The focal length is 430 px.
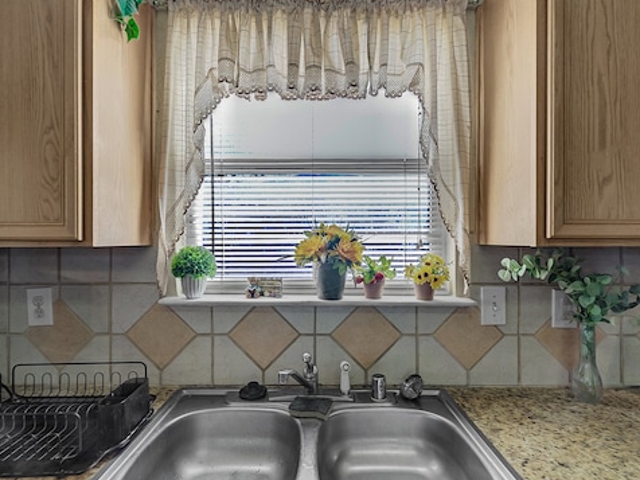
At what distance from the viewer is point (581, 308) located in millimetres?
1254

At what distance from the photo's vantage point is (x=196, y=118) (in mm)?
1379

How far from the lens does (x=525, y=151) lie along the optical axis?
1121 millimetres

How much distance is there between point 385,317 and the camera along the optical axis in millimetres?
1442

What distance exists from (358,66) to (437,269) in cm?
70

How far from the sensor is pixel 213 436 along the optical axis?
1260mm

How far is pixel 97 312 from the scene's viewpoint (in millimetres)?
1428

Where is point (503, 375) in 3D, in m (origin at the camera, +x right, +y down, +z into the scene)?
(0.60, 0.45, 1.43)

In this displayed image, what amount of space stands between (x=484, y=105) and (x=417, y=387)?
91 cm

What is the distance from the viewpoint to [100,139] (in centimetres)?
111

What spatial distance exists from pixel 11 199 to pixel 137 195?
35 cm

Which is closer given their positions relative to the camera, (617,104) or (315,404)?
(617,104)

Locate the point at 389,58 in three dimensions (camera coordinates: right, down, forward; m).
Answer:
(0.22, -0.58, 1.39)

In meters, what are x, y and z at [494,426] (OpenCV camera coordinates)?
(0.46, 0.49, 1.15)

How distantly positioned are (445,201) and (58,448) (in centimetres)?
126

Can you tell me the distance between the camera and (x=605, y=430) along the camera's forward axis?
111 cm

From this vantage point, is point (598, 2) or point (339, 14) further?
point (339, 14)

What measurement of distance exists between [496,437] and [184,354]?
961mm

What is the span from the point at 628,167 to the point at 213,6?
128cm

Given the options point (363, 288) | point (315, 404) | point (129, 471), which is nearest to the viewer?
point (129, 471)

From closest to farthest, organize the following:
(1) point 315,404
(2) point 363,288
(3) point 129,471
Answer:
(3) point 129,471
(1) point 315,404
(2) point 363,288

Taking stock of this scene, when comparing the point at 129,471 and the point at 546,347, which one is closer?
the point at 129,471

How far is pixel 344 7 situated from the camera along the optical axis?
54.6 inches
